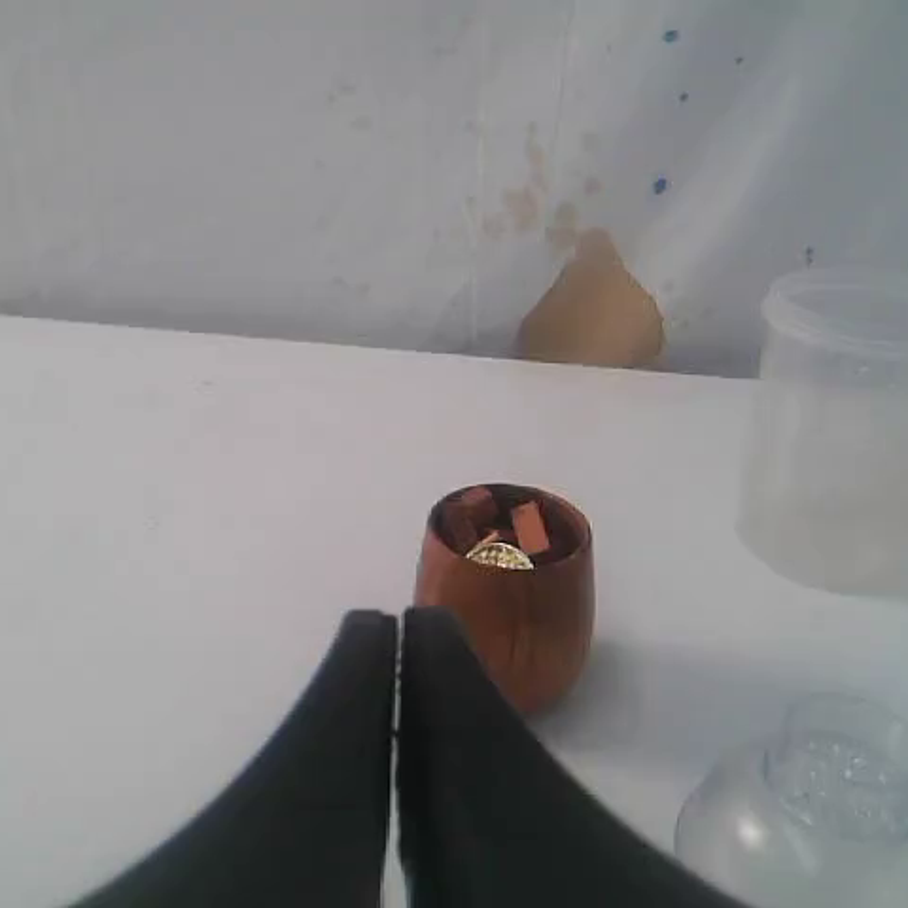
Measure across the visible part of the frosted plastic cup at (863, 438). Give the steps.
Actual size: about 17.0 cm
Opposite edges: (845, 591), (883, 274)
Apparent size = sqrt((883 - 845)^2 + (591 - 274)^2) = 319 px
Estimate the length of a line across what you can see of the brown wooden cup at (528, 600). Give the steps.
Actual size: about 7.0 cm
Opposite edges: (417, 586), (592, 608)
Apparent size = sqrt((592 - 417)^2 + (608 - 586)^2) = 176 px
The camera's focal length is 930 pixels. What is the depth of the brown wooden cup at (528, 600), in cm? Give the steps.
Depth = focal length * actual size / apparent size = 930 * 7.0 / 176 = 37.0 cm
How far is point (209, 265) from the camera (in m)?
0.815
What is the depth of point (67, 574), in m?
0.475
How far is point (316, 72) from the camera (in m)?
0.730
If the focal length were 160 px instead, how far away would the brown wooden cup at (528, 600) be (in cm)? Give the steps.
Depth = focal length * actual size / apparent size = 160 * 7.0 / 176 = 6.4 cm
